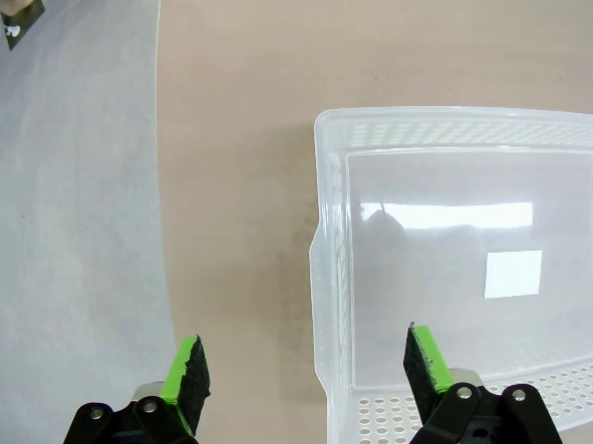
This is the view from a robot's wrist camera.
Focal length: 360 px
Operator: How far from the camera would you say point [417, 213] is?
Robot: Approximately 24.9 cm.
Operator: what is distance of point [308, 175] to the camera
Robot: Approximately 25.6 cm.
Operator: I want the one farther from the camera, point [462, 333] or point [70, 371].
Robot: Point [70, 371].
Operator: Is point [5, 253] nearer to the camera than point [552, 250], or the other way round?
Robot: Point [552, 250].
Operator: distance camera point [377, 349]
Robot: Approximately 26.1 cm.
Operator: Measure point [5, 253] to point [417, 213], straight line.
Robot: Approximately 179.9 cm.
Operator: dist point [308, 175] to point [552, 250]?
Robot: Approximately 20.1 cm.
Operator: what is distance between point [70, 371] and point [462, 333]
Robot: Approximately 166.6 cm.
